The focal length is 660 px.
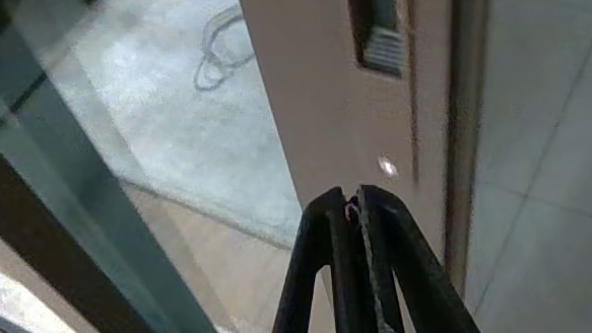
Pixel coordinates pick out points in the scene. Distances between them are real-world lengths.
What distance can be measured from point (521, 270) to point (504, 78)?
552 mm

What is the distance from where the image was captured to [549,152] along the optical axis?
4.996ft

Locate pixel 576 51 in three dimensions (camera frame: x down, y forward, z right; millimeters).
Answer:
(-293, 1695, 718)

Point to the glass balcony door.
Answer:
(309, 64)

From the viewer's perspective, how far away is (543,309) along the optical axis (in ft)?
4.232

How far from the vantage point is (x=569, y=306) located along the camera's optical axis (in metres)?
1.286

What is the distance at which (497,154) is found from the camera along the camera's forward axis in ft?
5.058

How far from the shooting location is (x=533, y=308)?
1.297 meters

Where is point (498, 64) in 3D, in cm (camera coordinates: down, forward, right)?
(-26.0, 170.8, 52.0)

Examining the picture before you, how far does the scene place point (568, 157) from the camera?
150.6cm

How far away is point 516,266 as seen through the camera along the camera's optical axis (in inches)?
53.64

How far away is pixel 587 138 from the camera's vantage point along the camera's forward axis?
1.527m
